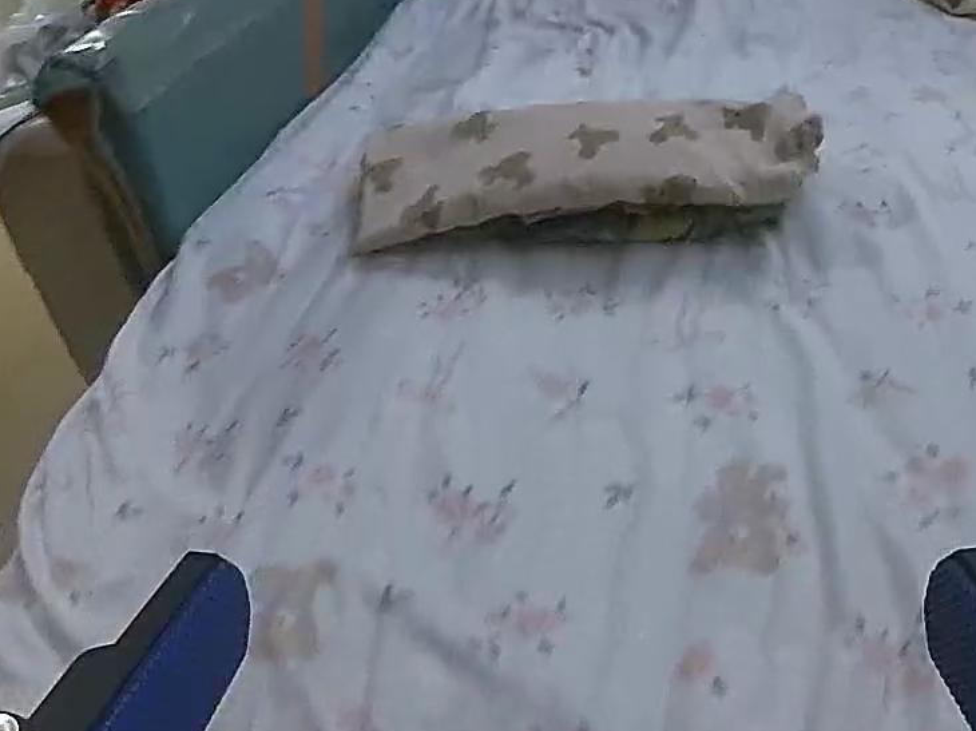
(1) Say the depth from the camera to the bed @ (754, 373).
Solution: 49.2 cm.
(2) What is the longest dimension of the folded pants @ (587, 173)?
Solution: 37.3 cm.
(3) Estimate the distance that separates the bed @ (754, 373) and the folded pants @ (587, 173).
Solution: 19.9 cm.
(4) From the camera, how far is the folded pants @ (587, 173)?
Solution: 59.1 cm.
